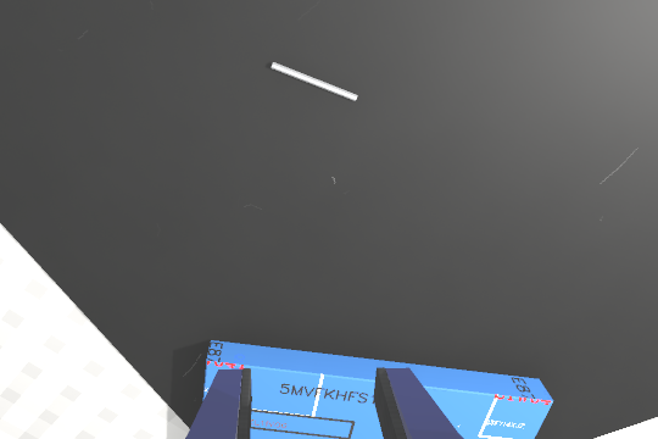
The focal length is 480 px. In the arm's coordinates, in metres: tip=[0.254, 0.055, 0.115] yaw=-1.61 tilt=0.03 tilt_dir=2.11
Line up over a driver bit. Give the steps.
Driver bit: pixel (313, 81)
Going straight down, the gripper lands at: (298, 179)
Offset right in the picture ≈ 0.006 m
Offset up in the picture ≈ 0.052 m
Picture right, in the arm's axes = (cos(yaw), sin(yaw)) = (cos(-1.61), sin(-1.61)) = (-0.039, -0.999)
Picture up, in the arm's axes = (-sin(yaw), cos(yaw)) = (0.999, -0.039)
Move = offset right * picture right + offset up * picture up = 0.006 * (-0.039, -0.999) + 0.052 * (0.999, -0.039) = (0.052, -0.008) m
Target = tip + move = (0.254, 0.055) + (0.052, -0.008) = (0.306, 0.047) m
Distance to move = sqrt(0.052^2 + (-0.008)^2) = 0.053 m
Lined up before moving (within 0.02 m)? 0.053 >= 0.02, so no
